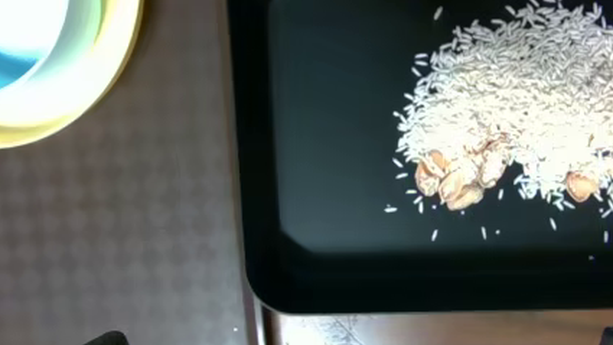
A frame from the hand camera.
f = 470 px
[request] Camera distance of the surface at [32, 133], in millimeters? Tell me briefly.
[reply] The distance between the lens and the surface at [32, 133] is 285 millimeters.
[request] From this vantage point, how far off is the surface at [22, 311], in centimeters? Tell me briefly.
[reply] The camera is separated from the surface at [22, 311] by 30.9 centimeters.
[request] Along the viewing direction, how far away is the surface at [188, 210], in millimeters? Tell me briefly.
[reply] Along the camera's viewing axis, the surface at [188, 210] is 287 millimeters out.
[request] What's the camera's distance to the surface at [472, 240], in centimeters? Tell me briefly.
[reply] The depth of the surface at [472, 240] is 25.9 centimeters.
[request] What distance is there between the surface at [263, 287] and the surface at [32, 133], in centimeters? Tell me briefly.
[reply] Straight-line distance, the surface at [263, 287] to the surface at [32, 133]: 16.1 centimeters.
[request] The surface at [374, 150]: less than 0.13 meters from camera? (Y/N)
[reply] N
